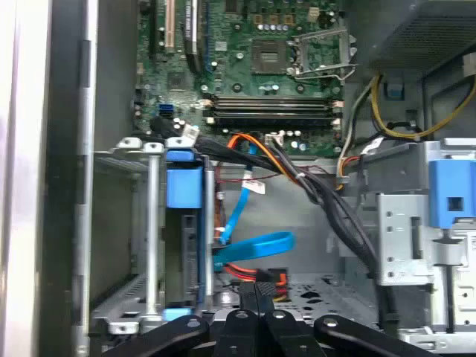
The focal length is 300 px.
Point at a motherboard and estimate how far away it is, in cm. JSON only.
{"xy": [262, 67], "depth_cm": 35.6}
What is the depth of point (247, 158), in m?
0.30
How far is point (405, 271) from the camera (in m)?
0.20
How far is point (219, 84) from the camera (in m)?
0.35
